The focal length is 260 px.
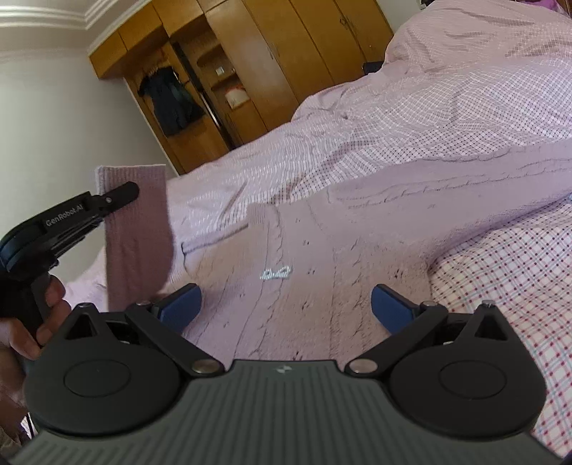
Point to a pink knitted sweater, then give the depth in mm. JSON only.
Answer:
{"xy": [358, 250], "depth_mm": 231}

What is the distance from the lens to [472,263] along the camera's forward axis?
15.3 cm

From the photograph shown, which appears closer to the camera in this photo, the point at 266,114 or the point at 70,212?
the point at 70,212

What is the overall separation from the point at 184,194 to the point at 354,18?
9.541ft

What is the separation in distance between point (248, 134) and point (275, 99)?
0.571 metres

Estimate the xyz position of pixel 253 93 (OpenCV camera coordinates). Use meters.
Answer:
(-0.384, -1.500, 2.776)

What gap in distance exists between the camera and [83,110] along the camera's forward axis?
2.350 m

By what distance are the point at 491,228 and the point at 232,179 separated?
2.319ft

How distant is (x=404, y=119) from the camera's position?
1.657ft

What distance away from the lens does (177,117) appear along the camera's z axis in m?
3.184

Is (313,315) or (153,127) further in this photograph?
(153,127)

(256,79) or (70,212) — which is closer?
(70,212)

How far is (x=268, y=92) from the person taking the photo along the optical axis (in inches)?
108.56

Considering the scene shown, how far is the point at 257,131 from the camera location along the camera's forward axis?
3.058 meters

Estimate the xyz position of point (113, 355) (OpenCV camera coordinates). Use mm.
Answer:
(-46, 34, 54)

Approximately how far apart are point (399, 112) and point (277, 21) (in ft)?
9.151

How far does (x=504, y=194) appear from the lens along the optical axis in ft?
0.624

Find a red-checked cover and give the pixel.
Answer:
[518, 286]

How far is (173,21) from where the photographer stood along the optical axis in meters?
2.390
